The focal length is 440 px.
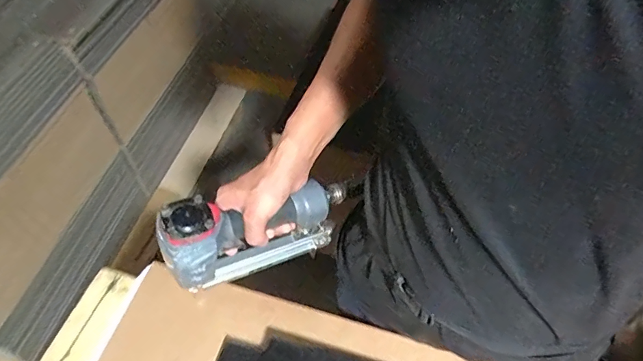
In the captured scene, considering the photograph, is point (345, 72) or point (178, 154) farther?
point (178, 154)

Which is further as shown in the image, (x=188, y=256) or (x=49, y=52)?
(x=49, y=52)

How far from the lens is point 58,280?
114.5 centimetres

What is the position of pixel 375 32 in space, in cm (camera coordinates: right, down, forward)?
(5.9, -16.2, 47.9)

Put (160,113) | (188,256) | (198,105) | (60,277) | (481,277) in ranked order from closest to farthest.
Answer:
1. (481,277)
2. (188,256)
3. (60,277)
4. (160,113)
5. (198,105)

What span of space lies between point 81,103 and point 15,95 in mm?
167

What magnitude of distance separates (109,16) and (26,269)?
64.0 centimetres

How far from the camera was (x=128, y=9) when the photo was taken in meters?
1.133

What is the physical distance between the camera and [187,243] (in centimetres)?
45.2

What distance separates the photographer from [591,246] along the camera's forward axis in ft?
0.857

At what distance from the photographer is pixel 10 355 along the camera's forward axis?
1.048m

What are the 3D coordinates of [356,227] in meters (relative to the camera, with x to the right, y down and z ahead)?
(0.043, 0.057, 0.536)

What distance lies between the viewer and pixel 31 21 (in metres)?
1.093

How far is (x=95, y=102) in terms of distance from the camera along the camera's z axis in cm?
112.7

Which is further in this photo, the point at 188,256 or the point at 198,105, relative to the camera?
the point at 198,105

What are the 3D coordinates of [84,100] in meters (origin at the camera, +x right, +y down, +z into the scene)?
(-0.587, -0.197, 1.084)

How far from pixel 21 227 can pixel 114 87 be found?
0.417 metres

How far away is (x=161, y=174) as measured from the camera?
149.3cm

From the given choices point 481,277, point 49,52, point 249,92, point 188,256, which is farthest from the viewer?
point 249,92

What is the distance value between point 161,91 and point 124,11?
31.5 cm

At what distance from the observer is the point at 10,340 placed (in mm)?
1037

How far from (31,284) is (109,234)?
27.2 cm

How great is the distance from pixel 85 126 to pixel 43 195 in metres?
0.198
